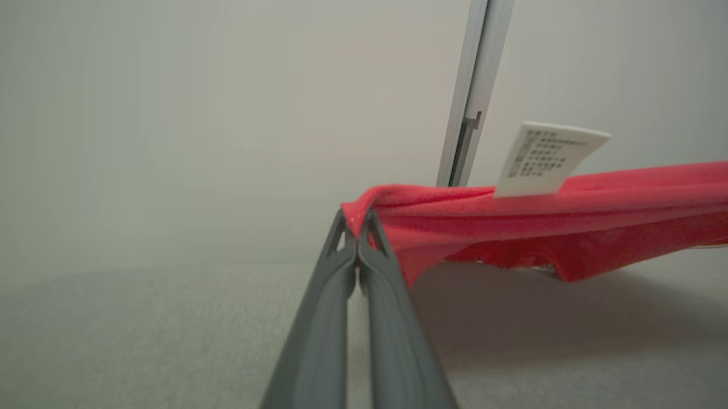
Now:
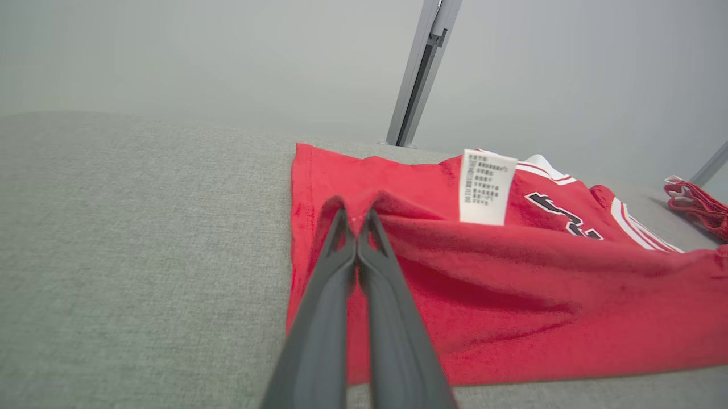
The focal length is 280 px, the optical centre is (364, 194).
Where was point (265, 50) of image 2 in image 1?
[295, 162]
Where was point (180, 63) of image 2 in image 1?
[209, 185]
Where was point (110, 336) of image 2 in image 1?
out of view
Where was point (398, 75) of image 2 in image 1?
[435, 163]
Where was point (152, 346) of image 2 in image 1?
out of view
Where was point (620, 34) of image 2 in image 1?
[668, 85]
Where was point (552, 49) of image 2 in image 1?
[597, 111]
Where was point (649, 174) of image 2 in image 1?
out of view
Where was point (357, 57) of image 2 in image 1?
[390, 153]
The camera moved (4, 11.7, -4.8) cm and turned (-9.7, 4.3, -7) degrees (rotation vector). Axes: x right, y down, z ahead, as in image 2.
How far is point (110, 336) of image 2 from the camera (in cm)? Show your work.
Match in image 1: out of view, so can't triangulate
Depth by eye ≈ 12.8 cm
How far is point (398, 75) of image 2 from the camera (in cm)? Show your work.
Match in image 1: (435, 163)
Lens distortion: small
Corrected for the turn = (435, 163) rotated by (9.7, -4.3, 7) degrees = (421, 123)
Disparity in y = 123 - 75 = 48 px
Pixels from centre = 123 - 194 = -71 px
Depth = (focal length * move down - pixels from centre * move ahead) / disparity = (280 * 11.7 - (-71) * (-4.8)) / 48 = (3276 - 340.8) / 48 = 2935.2 / 48 = 61.1 cm
